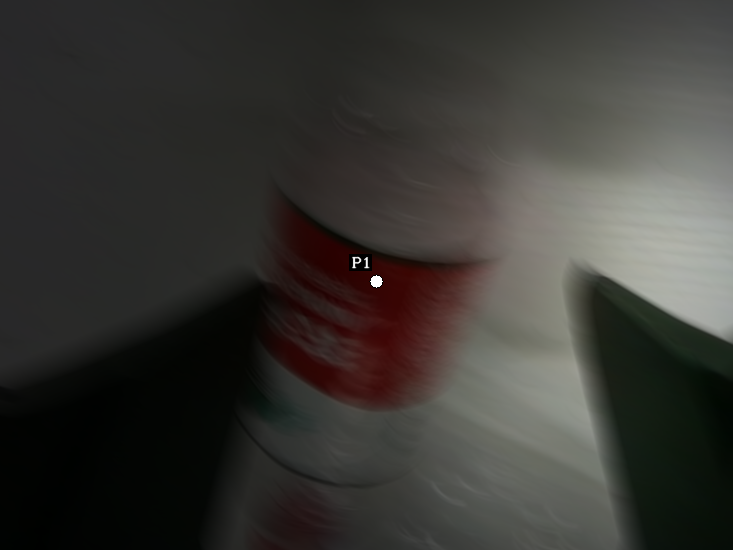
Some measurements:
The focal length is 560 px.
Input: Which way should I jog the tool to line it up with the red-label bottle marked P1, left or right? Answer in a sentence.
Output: In this image, the red-label bottle marked P1 sits on the gripper's left.
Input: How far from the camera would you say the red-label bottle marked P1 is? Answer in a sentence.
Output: The picture puts the red-label bottle marked P1 at a depth of 13.7 centimetres.
